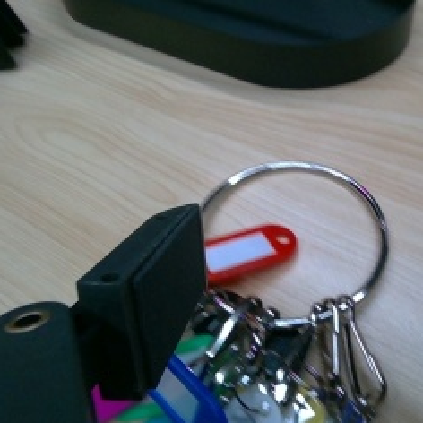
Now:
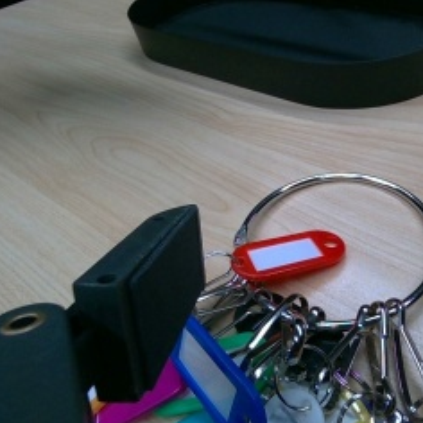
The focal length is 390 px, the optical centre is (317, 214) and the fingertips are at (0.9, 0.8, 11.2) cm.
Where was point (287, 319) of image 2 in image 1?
[244, 320]
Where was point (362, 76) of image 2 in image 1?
[312, 58]
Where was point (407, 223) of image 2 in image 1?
[356, 214]
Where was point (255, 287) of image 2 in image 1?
[209, 287]
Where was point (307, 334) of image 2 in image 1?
[263, 334]
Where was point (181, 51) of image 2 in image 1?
[113, 16]
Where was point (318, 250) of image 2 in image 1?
[271, 245]
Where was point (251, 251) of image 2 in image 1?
[207, 249]
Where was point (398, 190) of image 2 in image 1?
[348, 181]
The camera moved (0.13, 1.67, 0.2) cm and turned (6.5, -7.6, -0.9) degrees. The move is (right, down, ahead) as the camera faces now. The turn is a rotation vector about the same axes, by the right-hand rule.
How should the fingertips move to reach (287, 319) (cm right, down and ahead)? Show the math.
Match in image 1: (244, 320)
Lens distortion: small
Corrected for the turn = (244, 320) rotated by (-6.5, 7.6, 0.9) degrees = (293, 366)
Disparity in y = 366 - 319 = 47 px
Pixels from centre = 366 - 214 = 152 px
Depth = (focal length * move down - pixels from centre * move ahead) / disparity = (390 * 1.67 - 152 * 0.2) / 47 = (651.3 - 30.4) / 47 = 620.9 / 47 = 13.2 cm
Right of the camera = (x - centre x) * depth / focal length = (287 - 317) * 13.2 / 390 = -1.0 cm
Down from the camera = (y - centre y) * depth / focal length = (319 - 214) * 13.2 / 390 = 3.6 cm
From the fingertips = (right, down, depth) - fingertips = (-1.0, 3.6, 13.2) - (0.9, 0.8, 11.2) = (-1.9, 2.8, 2.0) cm
Is that point where the fingertips would close? no
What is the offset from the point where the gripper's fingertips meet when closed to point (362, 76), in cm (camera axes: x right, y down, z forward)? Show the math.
Match in image 1: (312, 58)
Lens distortion: small
Corrected for the turn = (312, 58) rotated by (-6.5, 7.6, 0.9) degrees = (365, 107)
Disparity in y = 107 - 76 = 31 px
Pixels from centre = 107 - 214 = -107 px
Depth = (focal length * move down - pixels from centre * move ahead) / disparity = (390 * 1.67 - (-107) * 0.2) / 31 = (651.3 - (-21.4)) / 31 = 672.7 / 31 = 21.7 cm
Right of the camera = (x - centre x) * depth / focal length = (362 - 317) * 21.7 / 390 = 2.5 cm
Down from the camera = (y - centre y) * depth / focal length = (76 - 214) * 21.7 / 390 = -7.7 cm
From the fingertips = (right, down, depth) - fingertips = (2.5, -7.7, 21.7) - (0.9, 0.8, 11.2) = (1.6, -8.5, 10.5) cm
Is that point where the fingertips would close? no
